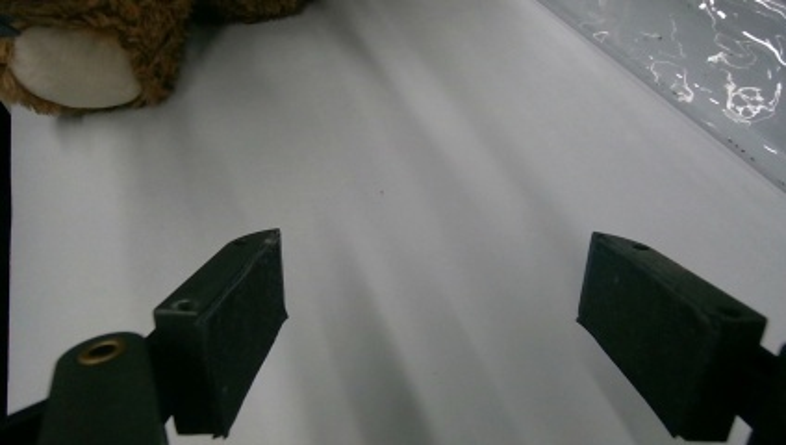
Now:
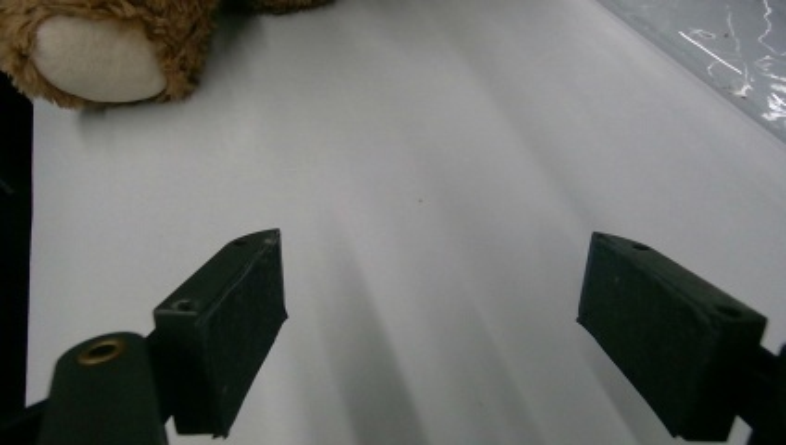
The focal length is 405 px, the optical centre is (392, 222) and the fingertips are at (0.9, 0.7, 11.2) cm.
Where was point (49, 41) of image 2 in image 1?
[26, 50]
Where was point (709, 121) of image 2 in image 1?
[653, 121]
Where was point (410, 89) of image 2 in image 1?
[376, 92]
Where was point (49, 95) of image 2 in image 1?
[27, 102]
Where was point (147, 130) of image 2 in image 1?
[124, 134]
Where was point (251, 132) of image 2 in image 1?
[230, 135]
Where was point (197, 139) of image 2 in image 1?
[173, 142]
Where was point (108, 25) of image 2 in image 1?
[84, 34]
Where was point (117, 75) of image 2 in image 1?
[94, 81]
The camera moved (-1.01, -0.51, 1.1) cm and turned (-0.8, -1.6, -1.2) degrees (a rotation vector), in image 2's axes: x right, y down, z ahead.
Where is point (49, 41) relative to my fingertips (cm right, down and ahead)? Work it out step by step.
Same point in image 1: (26, 50)
Lens distortion: small
Without the rotation = (26, 50) rotated by (0.8, 1.6, 1.2) degrees = (48, 40)
Disparity in x = 48 - 49 = -1 px, too small to triangulate
Estimated depth ≈ 15.8 cm
Right of the camera = (x - centre x) · depth / focal length = (49 - 392) · 15.8 / 405 = -13.4 cm
Down from the camera = (y - centre y) · depth / focal length = (41 - 222) · 15.8 / 405 = -7.1 cm
Offset = (right, down, depth) - fingertips = (-13.4, -7.1, 15.8) - (0.9, 0.7, 11.2) = (-14.3, -7.8, 4.6) cm
Between the fingers? no
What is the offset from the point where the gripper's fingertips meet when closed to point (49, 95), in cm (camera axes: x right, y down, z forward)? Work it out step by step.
Same point in image 1: (27, 102)
Lens distortion: small
Without the rotation = (27, 102) rotated by (0.8, 1.6, 1.2) degrees = (48, 91)
Disparity in y = 91 - 95 = -4 px, too small to triangulate
Estimated depth ≈ 17.7 cm
Right of the camera ≈ -15.2 cm
Down from the camera ≈ -5.6 cm
Offset = (right, down, depth) - fingertips = (-15.2, -5.6, 17.7) - (0.9, 0.7, 11.2) = (-16.1, -6.3, 6.5) cm
Between the fingers? no
